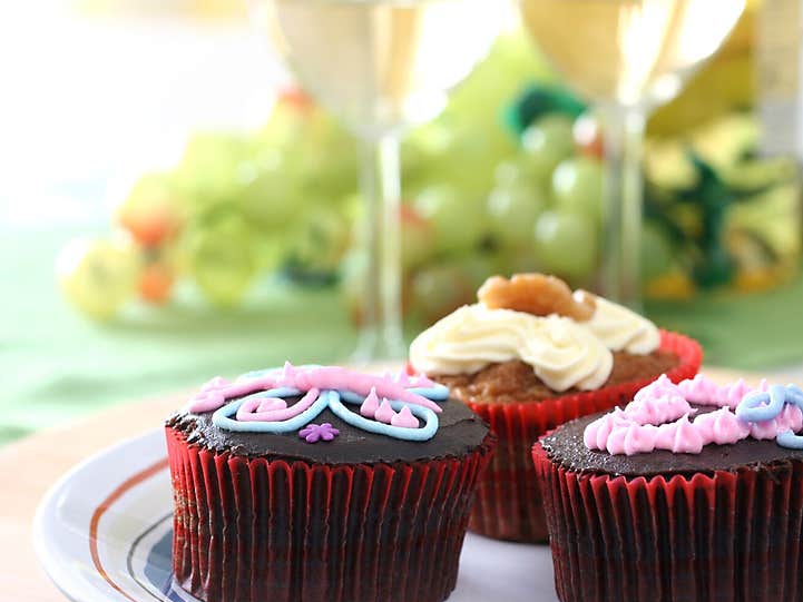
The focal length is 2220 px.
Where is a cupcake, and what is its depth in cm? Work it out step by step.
Pixel: (322, 494)
Edges: (175, 503), (476, 483)
Span in the image = √((476 - 175)² + (503 - 483)²) = 302 px
True span ≈ 6.6 cm
Depth = focal length × true span / span in the image = 2220 × 6.6 / 302 = 48.5 cm
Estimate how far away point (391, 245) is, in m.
0.729
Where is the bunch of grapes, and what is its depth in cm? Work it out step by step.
Pixel: (321, 204)
Edges: (62, 257), (601, 168)
Span in the image = √((601 - 62)² + (257 - 168)²) = 546 px
True span ≈ 19.3 cm
Depth = focal length × true span / span in the image = 2220 × 19.3 / 546 = 78.5 cm
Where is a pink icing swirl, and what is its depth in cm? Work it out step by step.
Pixel: (676, 423)
Edges: (585, 430), (799, 410)
Span in the image = √((799 - 585)² + (430 - 410)²) = 215 px
True span ≈ 4.6 cm
Depth = focal length × true span / span in the image = 2220 × 4.6 / 215 = 47.5 cm
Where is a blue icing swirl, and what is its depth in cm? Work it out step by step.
Pixel: (336, 408)
Edges: (216, 411), (437, 415)
Span in the image = √((437 - 216)² + (415 - 411)²) = 221 px
True span ≈ 4.8 cm
Depth = focal length × true span / span in the image = 2220 × 4.8 / 221 = 48.2 cm
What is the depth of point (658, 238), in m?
0.789
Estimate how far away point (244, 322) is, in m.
0.785
